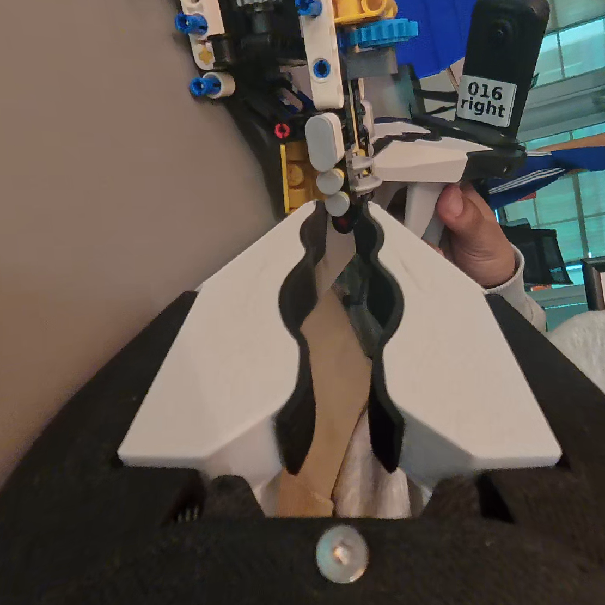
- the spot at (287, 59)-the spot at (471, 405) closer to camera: spot at (471, 405)
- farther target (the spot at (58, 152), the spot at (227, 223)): spot at (227, 223)
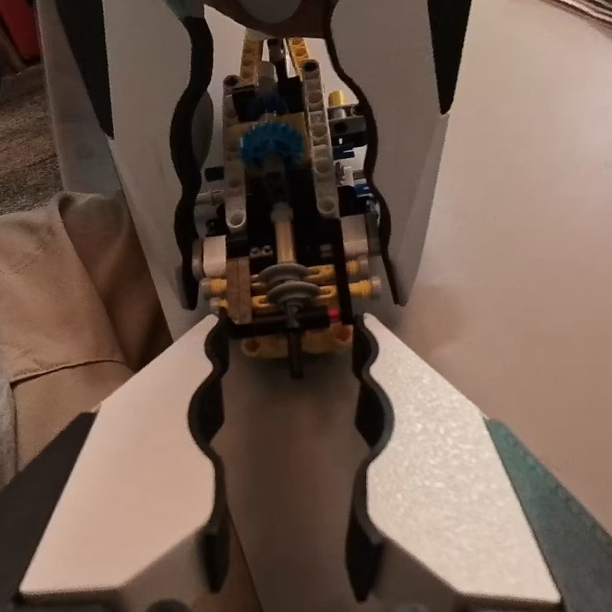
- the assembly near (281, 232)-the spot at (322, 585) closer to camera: spot at (322, 585)
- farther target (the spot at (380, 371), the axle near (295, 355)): axle near (295, 355)
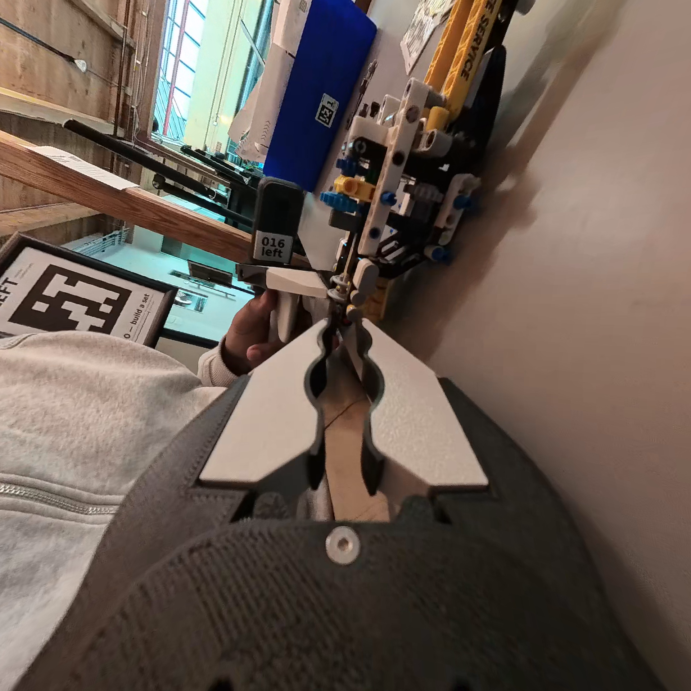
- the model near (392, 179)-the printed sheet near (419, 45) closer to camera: model
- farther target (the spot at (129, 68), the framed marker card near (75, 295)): spot at (129, 68)
